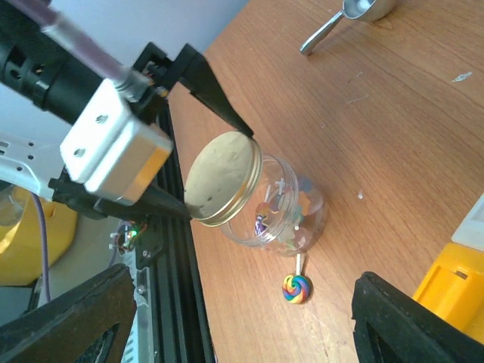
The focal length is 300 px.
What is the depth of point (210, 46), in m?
0.582
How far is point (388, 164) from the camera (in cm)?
24.9
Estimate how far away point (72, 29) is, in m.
0.110
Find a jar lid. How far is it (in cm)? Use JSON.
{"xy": [224, 174], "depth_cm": 23.8}
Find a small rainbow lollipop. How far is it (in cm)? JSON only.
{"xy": [296, 286], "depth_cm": 25.5}
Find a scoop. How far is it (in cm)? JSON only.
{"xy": [364, 10], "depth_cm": 31.4}
